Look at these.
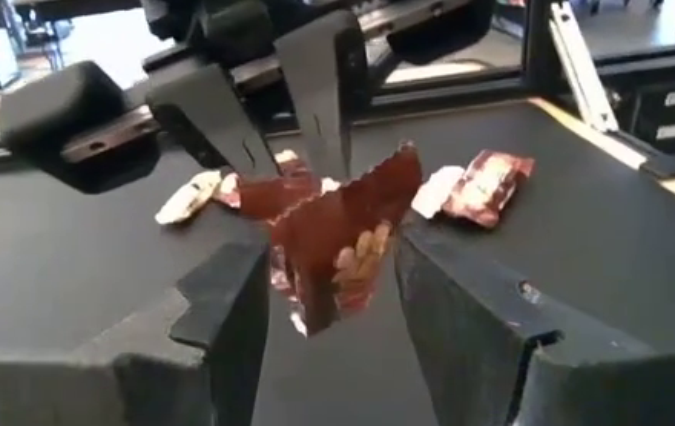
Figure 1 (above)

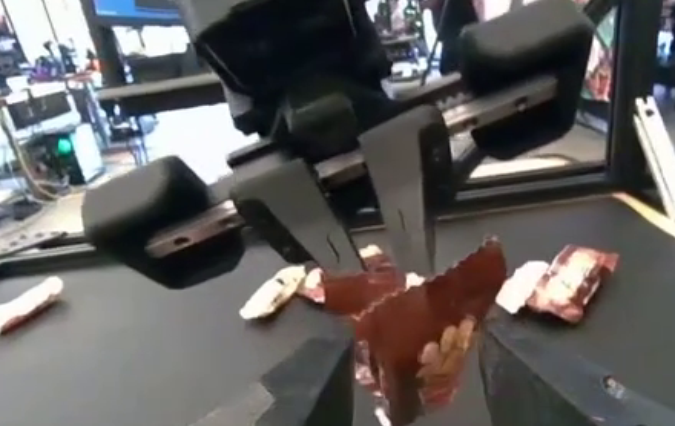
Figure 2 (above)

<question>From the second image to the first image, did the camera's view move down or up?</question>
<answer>Down</answer>
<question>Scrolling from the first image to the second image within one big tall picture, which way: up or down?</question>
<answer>Up</answer>
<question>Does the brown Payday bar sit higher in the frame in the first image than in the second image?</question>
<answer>Yes</answer>
